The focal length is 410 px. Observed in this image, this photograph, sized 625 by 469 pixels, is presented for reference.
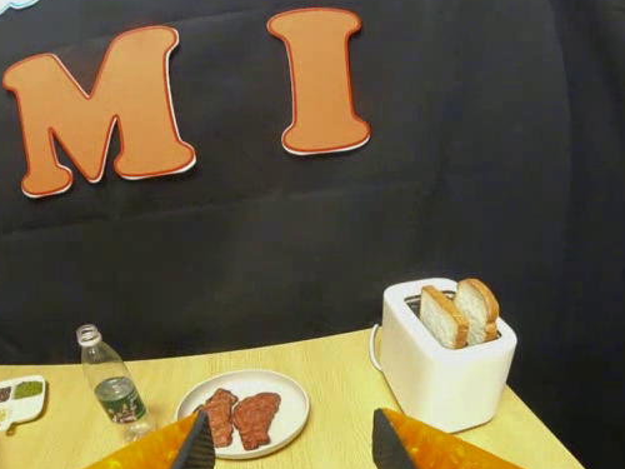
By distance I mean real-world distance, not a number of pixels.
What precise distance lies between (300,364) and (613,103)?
2.744 feet

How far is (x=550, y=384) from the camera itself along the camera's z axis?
2.770ft

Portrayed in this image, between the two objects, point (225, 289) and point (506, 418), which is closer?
point (506, 418)

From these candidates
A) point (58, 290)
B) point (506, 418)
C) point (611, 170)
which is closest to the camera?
point (506, 418)

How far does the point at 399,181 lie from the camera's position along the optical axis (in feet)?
2.419

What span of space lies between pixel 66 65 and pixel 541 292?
115.3 cm

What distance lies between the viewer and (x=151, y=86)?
61.3cm

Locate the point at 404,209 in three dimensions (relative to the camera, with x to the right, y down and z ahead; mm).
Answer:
(177, -54, 757)

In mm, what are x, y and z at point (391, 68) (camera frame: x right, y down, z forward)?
(148, -340, 662)

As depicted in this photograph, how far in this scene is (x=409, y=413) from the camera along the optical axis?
471 millimetres

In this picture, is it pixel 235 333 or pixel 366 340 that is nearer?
pixel 366 340

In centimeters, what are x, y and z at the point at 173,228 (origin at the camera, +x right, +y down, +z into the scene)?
(-25.6, -1.4, 71.0)

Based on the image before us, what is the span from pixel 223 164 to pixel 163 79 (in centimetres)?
20.5

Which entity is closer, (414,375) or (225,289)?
(414,375)

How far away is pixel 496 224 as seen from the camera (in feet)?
2.593

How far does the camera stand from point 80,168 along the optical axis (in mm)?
642

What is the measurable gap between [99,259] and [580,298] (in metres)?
1.036

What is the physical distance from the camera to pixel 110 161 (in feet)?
2.131

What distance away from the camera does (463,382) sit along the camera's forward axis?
403 mm

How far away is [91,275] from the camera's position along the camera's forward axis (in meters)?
0.718

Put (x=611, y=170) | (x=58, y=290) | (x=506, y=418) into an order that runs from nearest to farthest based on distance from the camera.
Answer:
(x=506, y=418) < (x=611, y=170) < (x=58, y=290)

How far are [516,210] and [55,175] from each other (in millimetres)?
935

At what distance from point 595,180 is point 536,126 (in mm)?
181
